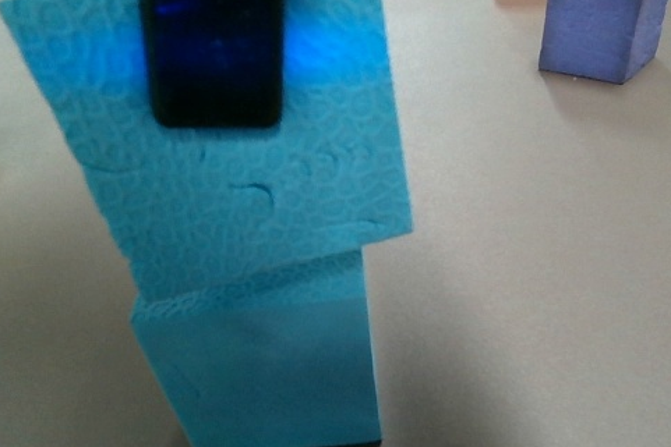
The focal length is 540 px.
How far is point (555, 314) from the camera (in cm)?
20.9
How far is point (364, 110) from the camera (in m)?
0.103
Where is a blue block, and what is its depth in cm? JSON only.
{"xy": [606, 6], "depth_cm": 33.1}
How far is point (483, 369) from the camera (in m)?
0.192
